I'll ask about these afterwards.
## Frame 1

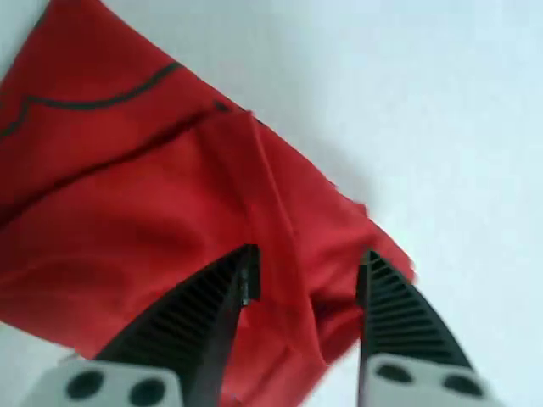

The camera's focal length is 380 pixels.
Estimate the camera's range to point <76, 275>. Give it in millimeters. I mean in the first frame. ~142 mm
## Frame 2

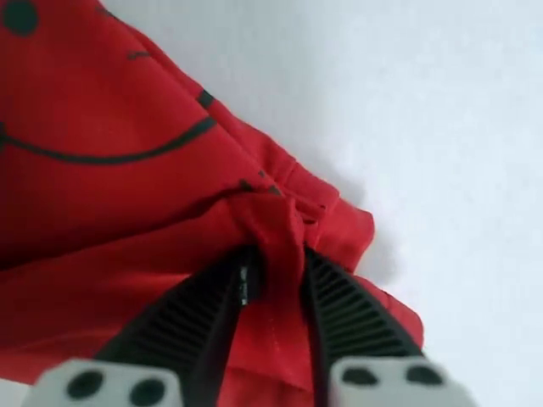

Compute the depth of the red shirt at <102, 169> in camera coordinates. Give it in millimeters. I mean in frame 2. ~129 mm
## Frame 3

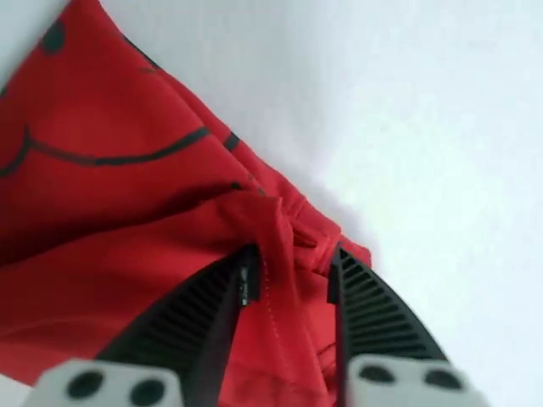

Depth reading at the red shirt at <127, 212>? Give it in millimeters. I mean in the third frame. ~139 mm
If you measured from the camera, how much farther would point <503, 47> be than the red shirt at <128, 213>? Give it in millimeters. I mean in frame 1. ~24 mm
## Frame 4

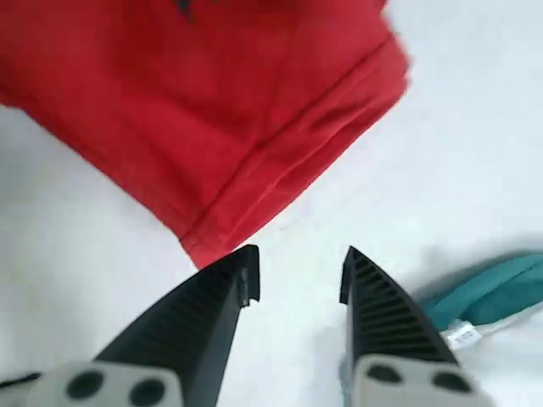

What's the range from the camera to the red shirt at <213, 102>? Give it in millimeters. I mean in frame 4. ~195 mm
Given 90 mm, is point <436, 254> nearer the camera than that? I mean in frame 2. No
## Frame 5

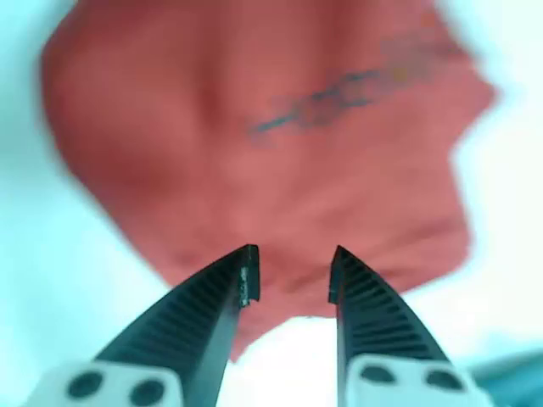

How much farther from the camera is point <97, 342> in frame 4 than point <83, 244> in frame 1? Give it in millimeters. 97 mm
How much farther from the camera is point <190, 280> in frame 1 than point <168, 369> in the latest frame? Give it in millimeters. 29 mm
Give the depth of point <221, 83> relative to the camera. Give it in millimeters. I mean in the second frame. ~127 mm
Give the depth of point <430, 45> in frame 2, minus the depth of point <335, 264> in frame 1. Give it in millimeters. -30 mm
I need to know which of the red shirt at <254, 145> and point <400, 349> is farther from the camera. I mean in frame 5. The red shirt at <254, 145>
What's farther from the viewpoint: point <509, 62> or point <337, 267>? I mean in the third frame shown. Point <509, 62>
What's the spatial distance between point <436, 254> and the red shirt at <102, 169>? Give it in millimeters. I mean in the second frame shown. ~127 mm
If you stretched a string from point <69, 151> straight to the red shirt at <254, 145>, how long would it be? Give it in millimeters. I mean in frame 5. ~85 mm
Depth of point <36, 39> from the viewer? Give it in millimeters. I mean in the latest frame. ~157 mm
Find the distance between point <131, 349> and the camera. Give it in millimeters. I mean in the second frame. ~83 mm
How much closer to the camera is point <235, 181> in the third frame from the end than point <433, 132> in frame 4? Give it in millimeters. 70 mm
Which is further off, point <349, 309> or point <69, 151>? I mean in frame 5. Point <69, 151>
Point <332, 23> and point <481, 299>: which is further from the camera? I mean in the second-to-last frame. Point <481, 299>
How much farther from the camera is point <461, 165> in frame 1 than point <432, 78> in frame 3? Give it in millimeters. 31 mm
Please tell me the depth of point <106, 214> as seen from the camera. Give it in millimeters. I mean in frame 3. ~138 mm
